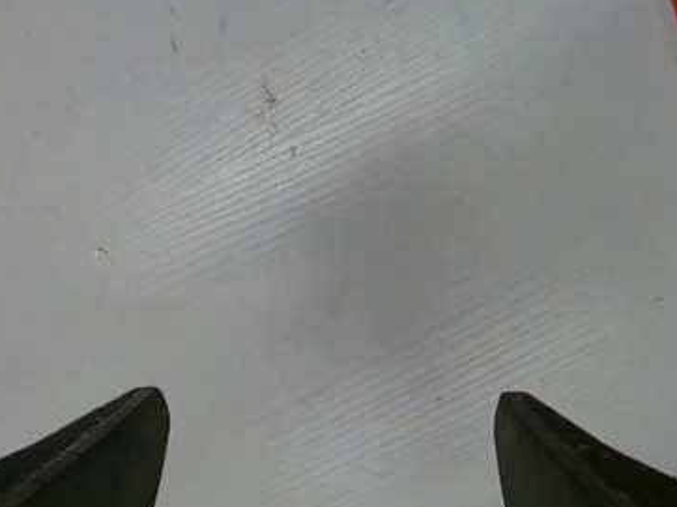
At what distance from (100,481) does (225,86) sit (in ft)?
0.716

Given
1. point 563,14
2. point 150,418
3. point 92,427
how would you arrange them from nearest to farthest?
point 92,427 < point 150,418 < point 563,14

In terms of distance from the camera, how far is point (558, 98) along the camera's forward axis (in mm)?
298

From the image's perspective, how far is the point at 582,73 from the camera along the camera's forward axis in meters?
0.296

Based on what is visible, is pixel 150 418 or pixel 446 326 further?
pixel 446 326

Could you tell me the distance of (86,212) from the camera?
1.034 feet

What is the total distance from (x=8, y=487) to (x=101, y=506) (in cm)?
2.4

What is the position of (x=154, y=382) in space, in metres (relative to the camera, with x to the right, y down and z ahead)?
(-0.082, 0.058, 0.323)

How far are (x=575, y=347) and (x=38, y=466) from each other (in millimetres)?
255

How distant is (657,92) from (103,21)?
22.4 centimetres

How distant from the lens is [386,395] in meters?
0.318

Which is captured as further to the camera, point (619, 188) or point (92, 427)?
point (619, 188)

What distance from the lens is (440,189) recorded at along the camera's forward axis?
30.5cm

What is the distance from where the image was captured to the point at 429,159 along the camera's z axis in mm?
304

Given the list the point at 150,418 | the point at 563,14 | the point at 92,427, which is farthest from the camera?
the point at 563,14

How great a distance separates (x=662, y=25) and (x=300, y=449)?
0.232 m

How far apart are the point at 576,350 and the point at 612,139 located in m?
0.089

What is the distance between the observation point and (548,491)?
10.6 cm

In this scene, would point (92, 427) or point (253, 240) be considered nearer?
point (92, 427)

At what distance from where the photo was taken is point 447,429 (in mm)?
318

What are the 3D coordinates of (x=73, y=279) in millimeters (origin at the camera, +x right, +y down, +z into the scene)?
(-114, 12, 319)

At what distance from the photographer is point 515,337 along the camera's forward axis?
0.311 meters

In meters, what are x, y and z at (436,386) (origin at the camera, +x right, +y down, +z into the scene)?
(0.043, 0.058, 0.316)
